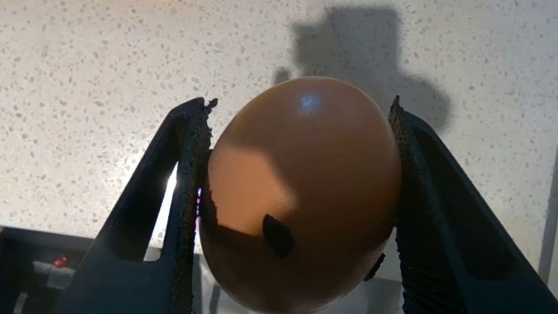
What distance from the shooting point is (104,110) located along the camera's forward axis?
1.087ft

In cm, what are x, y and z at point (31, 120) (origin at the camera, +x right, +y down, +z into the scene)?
(-16.9, -2.5, 32.8)

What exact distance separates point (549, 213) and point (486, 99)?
9.7cm

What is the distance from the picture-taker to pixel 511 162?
1.172 ft

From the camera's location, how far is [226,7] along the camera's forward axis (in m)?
0.331

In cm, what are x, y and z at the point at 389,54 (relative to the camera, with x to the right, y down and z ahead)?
(7.5, -7.1, 34.2)

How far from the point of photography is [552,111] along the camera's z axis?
356 millimetres

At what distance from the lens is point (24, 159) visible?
33.0cm

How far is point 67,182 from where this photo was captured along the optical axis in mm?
334

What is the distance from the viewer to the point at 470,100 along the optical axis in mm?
350

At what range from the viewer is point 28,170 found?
13.04 inches

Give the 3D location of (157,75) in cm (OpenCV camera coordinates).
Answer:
(-8.3, -5.6, 33.2)

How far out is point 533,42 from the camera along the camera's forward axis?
34.9cm

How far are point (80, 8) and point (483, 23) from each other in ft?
0.899

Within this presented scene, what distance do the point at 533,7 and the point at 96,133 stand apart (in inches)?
12.27

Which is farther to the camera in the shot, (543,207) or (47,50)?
(543,207)

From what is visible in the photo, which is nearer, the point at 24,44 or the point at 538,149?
the point at 24,44

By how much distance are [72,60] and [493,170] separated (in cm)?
30.1

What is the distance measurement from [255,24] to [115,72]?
100 millimetres

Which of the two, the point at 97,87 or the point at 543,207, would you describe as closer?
the point at 97,87

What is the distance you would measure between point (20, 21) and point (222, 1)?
0.451ft
